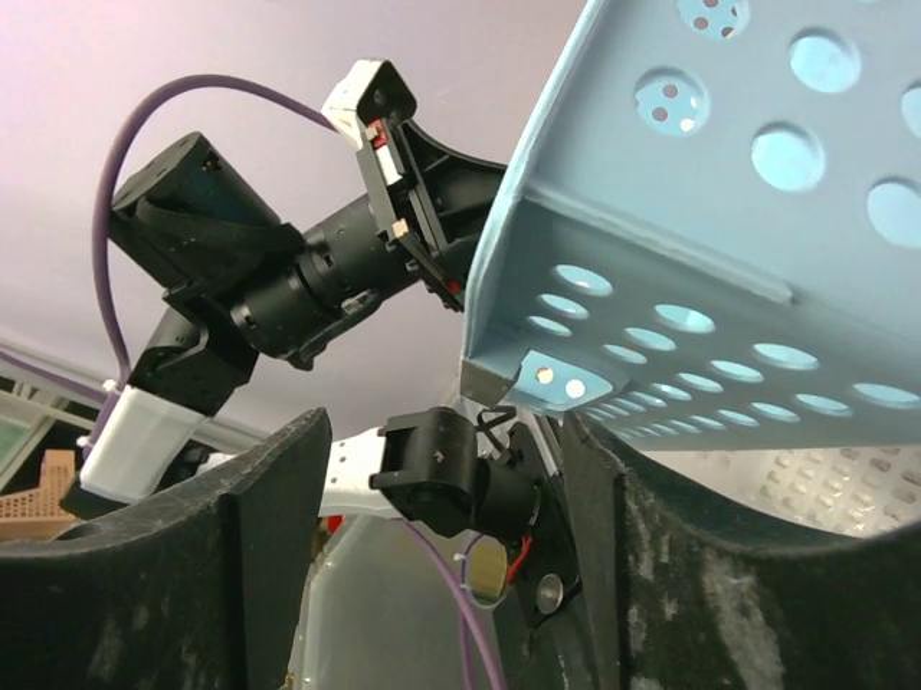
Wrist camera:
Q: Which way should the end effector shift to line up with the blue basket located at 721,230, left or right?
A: Right.
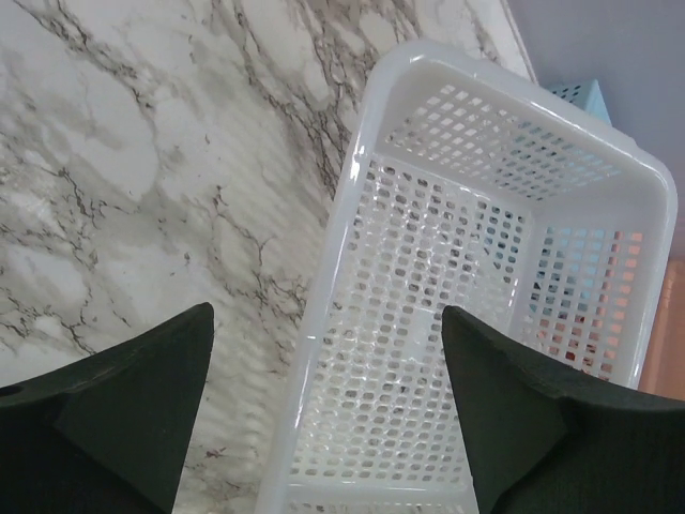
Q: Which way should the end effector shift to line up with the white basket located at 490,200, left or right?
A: Right.
